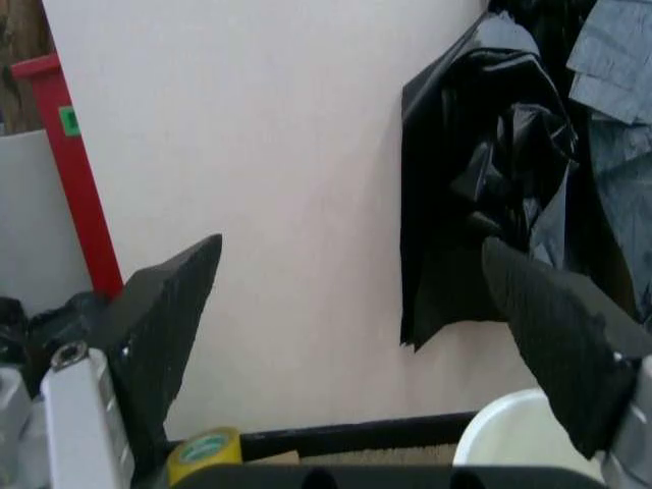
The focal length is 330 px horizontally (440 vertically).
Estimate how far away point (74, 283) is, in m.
0.732
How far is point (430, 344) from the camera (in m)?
0.580
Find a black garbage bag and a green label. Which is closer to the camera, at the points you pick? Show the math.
Black garbage bag: pixel (490, 138), depth ≈ 35.3 cm
Green label: pixel (209, 445), depth ≈ 57.7 cm
Compare the depths: 35.3 < 57.7
Closer to the camera: black garbage bag
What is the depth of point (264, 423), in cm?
62.7
